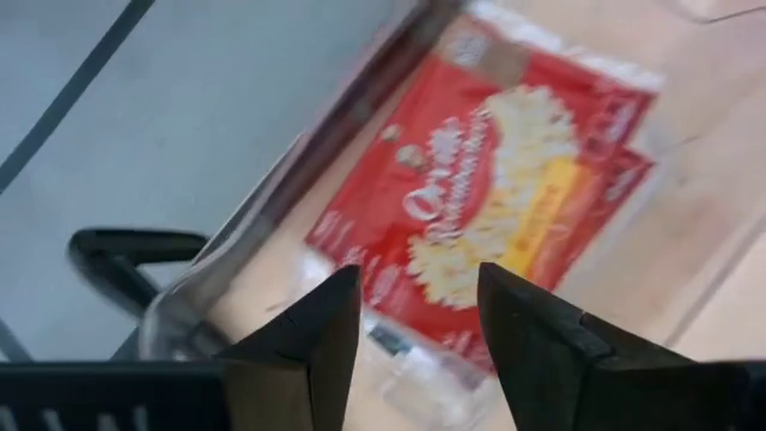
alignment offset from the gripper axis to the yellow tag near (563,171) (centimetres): right: 7.9; up: 1.1
